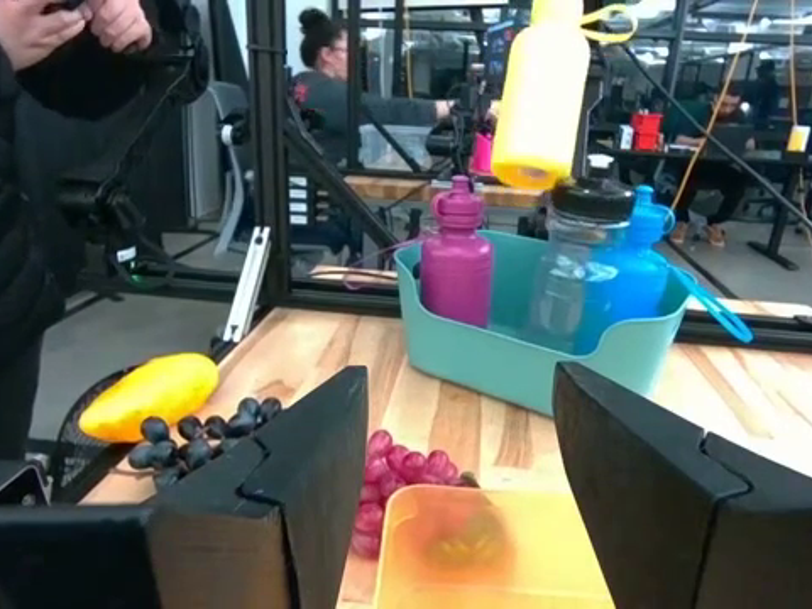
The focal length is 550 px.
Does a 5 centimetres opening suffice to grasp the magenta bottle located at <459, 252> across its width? no
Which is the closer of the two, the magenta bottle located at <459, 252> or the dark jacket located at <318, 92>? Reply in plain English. Closer: the magenta bottle
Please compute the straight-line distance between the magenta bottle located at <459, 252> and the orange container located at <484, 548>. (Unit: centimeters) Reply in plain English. Roughly 28.0 centimetres.
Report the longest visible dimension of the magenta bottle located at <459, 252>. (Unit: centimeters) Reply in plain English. That's around 13.8 centimetres.
